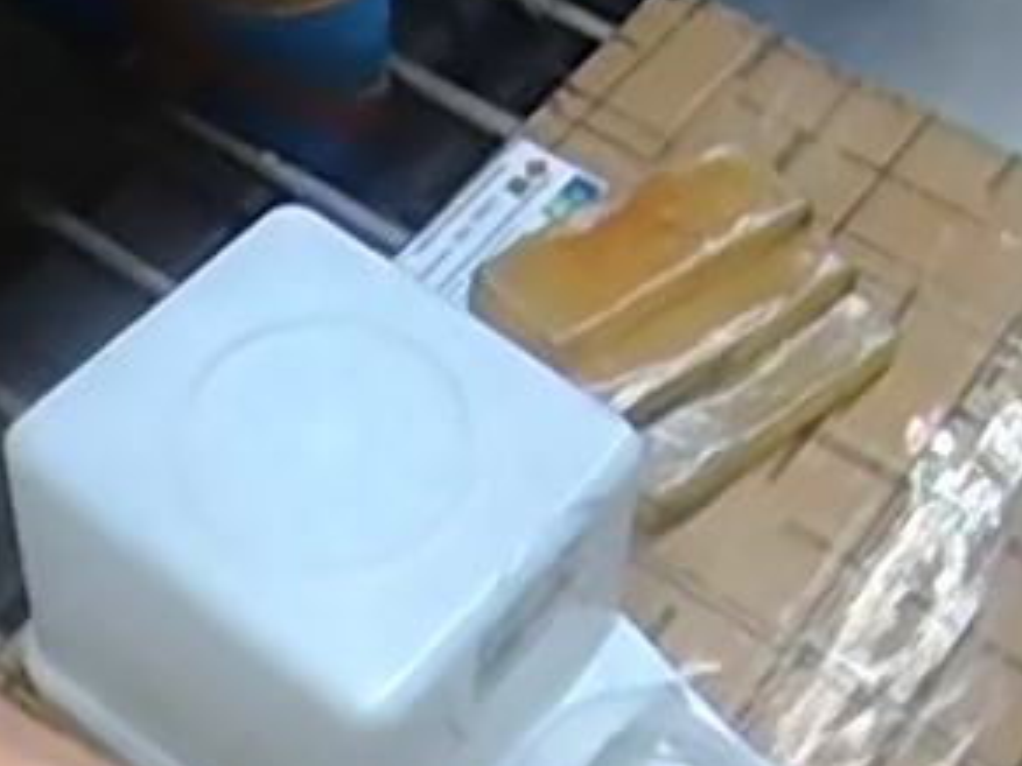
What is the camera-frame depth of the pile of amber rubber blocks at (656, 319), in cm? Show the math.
Edge pixels: (559, 373), (804, 198)
Actual size across the line of sight: about 8.4 cm
Apparent size = sqrt((804 - 559)^2 + (373 - 198)^2) = 301 px
Focal length: about 2010 px
Depth = focal length * actual size / apparent size = 2010 * 8.4 / 301 = 56.1 cm
